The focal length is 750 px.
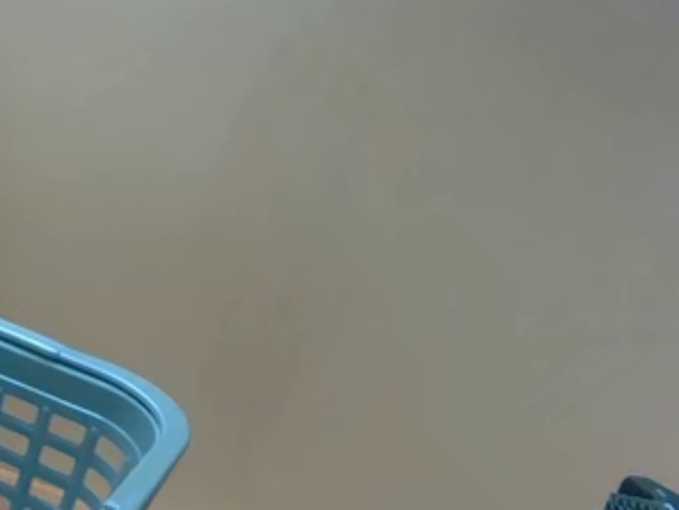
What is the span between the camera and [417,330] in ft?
2.526

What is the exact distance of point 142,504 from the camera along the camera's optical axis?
1.071 feet

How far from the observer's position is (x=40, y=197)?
74.3 cm

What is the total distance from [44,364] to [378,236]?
1.257ft

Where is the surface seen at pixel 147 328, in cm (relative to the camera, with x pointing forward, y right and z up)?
(76.8, -20.5, -7.8)

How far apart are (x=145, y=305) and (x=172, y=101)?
213mm

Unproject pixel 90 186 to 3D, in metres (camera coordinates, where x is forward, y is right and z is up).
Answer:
(0.742, -0.258, 0.071)

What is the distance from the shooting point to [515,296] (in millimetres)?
764

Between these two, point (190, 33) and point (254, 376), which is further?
point (254, 376)

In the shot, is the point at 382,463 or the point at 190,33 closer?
the point at 190,33

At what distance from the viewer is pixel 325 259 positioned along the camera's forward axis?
75.7 cm

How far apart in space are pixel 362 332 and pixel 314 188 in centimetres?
15.5

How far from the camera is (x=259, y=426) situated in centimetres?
78.8

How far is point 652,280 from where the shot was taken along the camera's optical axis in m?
0.763

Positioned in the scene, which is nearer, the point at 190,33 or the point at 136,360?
the point at 190,33

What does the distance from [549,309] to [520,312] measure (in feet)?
0.092

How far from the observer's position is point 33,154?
0.736 m

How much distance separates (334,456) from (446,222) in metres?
0.271

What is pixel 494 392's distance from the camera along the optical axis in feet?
2.564

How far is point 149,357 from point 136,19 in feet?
1.145

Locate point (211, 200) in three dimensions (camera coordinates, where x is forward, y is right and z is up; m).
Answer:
(0.746, -0.131, 0.056)
